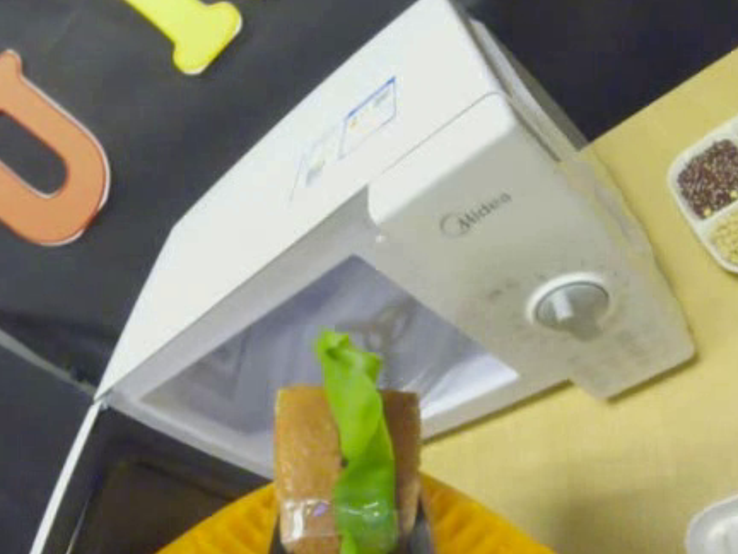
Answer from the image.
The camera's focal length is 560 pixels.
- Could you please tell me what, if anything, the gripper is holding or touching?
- The gripper appears to be holding a brown, bread-like item with a green leafy strip down the middle.
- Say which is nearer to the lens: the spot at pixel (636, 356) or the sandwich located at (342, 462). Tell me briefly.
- Looks like the sandwich located at (342, 462).
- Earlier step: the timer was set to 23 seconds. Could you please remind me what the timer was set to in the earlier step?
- The timer was set to 23 seconds.
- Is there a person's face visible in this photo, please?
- No, there isn't.
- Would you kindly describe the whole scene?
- A white microwave with its door open sits on a yellowish surface, seen at a tilt against a dark background with colourful letter-like shapes. In front of it is a brown, bread-like item with a green leafy strip, above something orange at the bottom edge. A white divided dish with dark and pale grains or beans is partly visible at the right.
